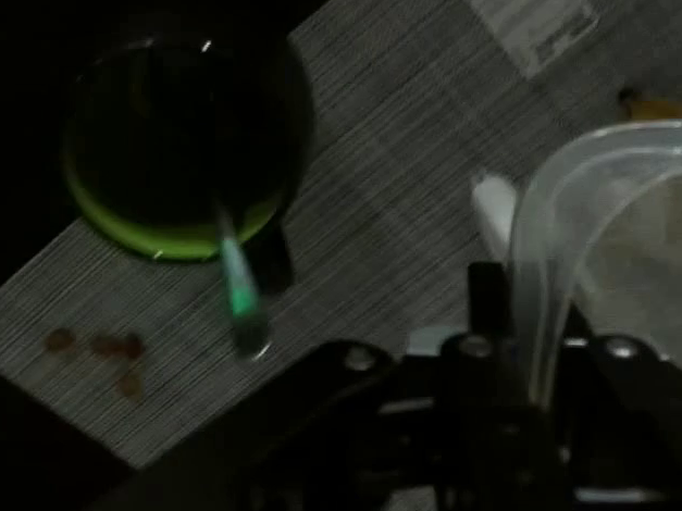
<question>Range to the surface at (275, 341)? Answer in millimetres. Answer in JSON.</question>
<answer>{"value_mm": 464}</answer>
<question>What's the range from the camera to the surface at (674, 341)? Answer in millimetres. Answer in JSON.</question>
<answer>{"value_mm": 177}</answer>
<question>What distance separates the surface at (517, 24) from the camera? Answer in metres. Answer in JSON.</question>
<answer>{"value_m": 0.385}</answer>
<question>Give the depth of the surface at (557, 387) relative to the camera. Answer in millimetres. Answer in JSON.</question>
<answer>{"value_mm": 139}</answer>
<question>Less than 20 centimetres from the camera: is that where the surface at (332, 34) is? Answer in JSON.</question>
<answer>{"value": false}</answer>
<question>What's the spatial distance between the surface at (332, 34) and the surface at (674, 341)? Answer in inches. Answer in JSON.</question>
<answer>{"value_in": 9.9}</answer>
